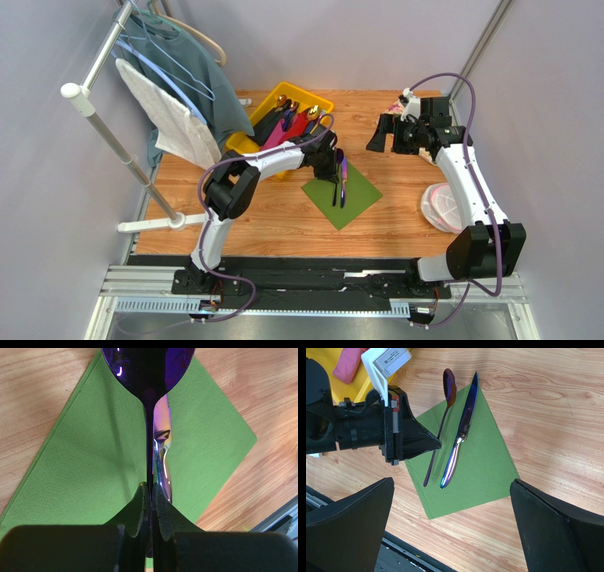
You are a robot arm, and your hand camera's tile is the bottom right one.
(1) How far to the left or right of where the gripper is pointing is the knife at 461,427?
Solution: 0.019 meters to the right.
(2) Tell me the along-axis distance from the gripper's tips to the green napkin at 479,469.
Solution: About 0.130 meters.
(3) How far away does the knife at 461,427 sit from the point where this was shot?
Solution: About 0.353 meters.
